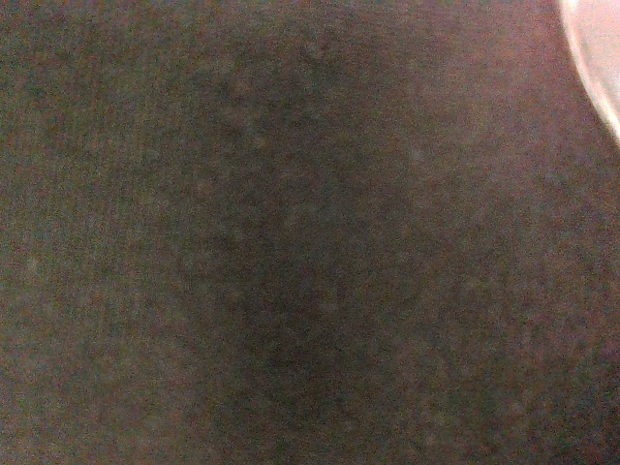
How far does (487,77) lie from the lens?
0.045 meters

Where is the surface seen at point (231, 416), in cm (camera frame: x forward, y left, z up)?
(4.6, 0.6, -1.4)

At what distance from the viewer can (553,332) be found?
0.148 feet

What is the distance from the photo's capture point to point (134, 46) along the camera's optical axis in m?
0.046

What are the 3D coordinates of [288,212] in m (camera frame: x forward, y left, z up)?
(0.046, 0.002, 0.002)

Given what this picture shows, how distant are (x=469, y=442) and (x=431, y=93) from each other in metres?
0.027

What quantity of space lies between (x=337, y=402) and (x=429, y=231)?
0.015m

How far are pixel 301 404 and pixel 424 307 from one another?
1.2 cm

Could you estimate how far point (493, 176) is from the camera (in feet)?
0.148

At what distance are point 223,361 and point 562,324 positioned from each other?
2.6 cm

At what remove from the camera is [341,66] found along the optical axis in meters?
0.046

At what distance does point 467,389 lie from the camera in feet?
0.149

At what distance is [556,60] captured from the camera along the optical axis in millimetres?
45

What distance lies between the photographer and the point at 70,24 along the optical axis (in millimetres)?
46

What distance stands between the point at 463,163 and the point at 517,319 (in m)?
0.013

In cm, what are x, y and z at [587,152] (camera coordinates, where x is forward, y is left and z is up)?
(4.5, -2.1, 0.6)

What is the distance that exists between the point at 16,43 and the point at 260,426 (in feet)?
0.116

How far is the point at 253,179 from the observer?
0.046 meters
